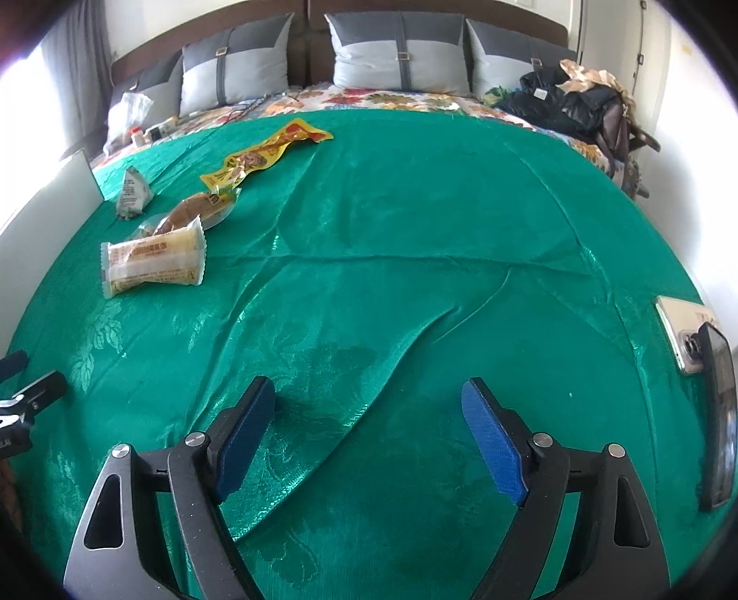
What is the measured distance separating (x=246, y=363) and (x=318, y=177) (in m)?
0.180

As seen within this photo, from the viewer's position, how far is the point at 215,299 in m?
0.153

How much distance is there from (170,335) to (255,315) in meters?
0.056

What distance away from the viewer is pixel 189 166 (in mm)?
294

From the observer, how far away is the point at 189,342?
135 millimetres

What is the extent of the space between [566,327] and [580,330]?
0.43 inches

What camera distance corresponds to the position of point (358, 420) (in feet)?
0.369

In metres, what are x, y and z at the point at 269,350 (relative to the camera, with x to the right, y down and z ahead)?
(-0.046, 0.022, 0.133)

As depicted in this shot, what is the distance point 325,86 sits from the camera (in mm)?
921

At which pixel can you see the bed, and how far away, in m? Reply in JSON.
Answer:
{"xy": [415, 276], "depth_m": 0.160}

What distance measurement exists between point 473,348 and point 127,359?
19.7cm

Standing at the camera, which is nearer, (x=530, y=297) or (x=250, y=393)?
(x=250, y=393)

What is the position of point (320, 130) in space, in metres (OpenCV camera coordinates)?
(-0.057, -0.224, 0.312)

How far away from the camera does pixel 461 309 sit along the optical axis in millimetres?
146

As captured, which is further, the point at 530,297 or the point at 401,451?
the point at 530,297

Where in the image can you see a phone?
(682, 336)

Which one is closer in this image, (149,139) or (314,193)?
(314,193)

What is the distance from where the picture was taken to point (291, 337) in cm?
13.7

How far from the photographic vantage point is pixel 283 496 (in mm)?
92
